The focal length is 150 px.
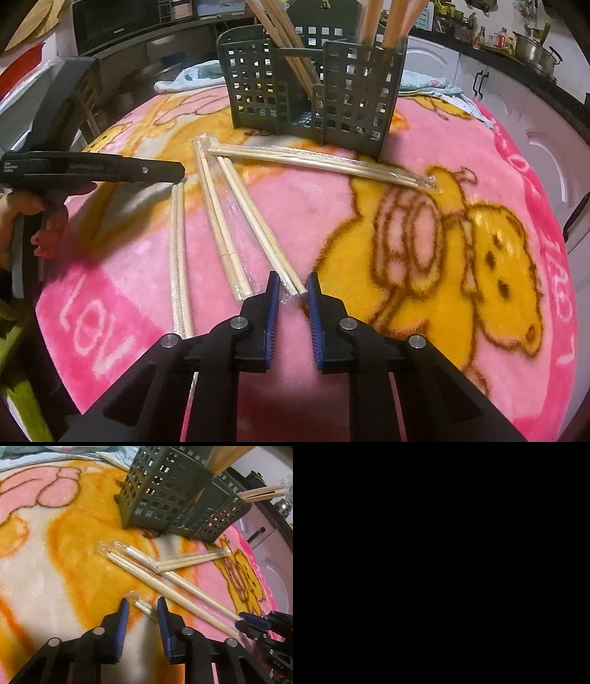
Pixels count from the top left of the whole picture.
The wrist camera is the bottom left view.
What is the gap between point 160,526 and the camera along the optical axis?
0.190 meters

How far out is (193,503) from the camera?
16.8cm

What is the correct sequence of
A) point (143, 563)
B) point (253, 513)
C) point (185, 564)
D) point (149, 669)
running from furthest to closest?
point (253, 513) → point (185, 564) → point (143, 563) → point (149, 669)

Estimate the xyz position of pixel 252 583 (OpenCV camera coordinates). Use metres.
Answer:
(0.248, 0.039, 0.277)

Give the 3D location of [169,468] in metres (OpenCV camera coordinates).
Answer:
(0.022, -0.090, 0.116)

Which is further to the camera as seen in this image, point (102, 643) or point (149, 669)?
point (149, 669)

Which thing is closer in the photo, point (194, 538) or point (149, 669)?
point (149, 669)

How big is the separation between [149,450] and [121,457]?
212 millimetres

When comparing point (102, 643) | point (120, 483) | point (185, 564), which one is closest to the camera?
point (102, 643)

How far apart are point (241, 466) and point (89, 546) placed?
56.05 inches

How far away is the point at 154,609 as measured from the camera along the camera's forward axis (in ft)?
0.415

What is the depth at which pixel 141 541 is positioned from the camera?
16.8 cm

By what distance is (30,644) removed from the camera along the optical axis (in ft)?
0.213

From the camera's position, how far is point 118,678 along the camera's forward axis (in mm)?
80

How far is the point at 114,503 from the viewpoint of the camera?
18.8 cm

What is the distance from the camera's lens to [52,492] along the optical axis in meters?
0.149

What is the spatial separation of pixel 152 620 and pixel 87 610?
5.5 centimetres

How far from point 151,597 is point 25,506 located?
17.5cm

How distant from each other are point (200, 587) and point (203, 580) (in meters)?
0.017

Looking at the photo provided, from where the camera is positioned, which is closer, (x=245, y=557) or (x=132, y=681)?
(x=132, y=681)

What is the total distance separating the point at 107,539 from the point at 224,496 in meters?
0.155

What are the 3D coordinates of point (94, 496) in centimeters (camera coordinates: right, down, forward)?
(-7.1, -9.5, 17.8)

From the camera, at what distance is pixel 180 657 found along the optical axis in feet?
0.203
